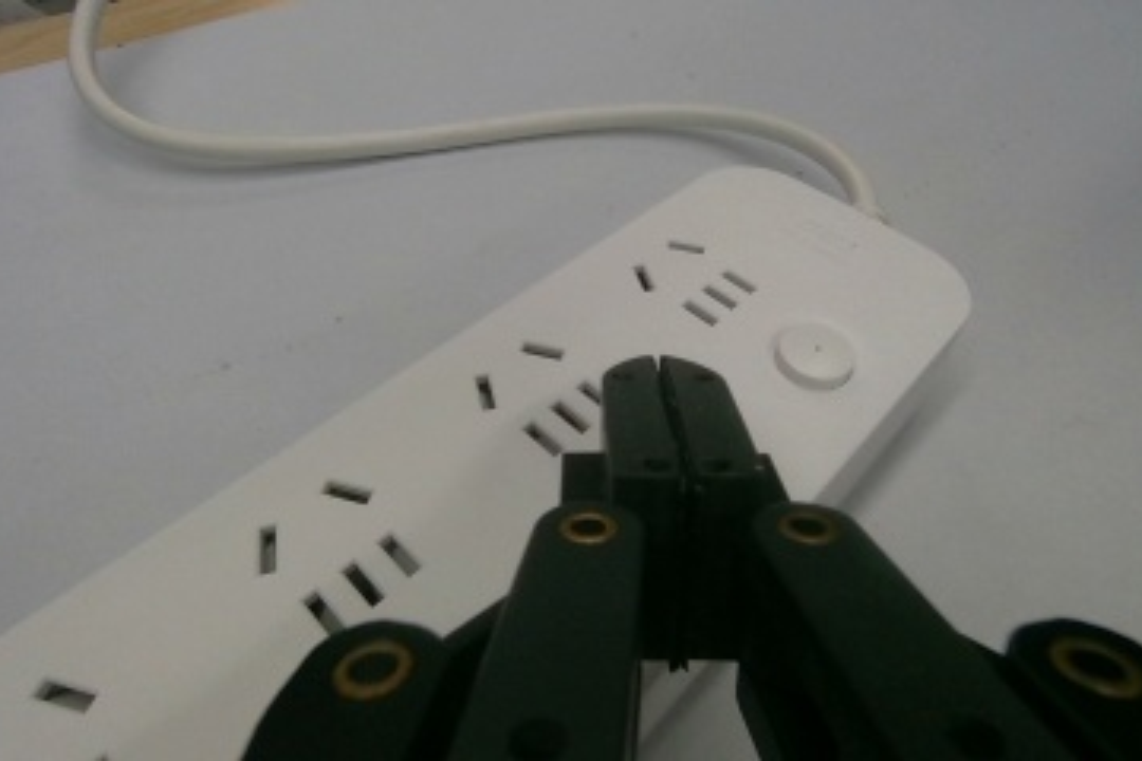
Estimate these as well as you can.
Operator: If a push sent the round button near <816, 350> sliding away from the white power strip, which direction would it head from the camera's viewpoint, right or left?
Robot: right
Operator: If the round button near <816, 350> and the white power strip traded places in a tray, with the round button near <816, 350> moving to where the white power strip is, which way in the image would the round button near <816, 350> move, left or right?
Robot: left
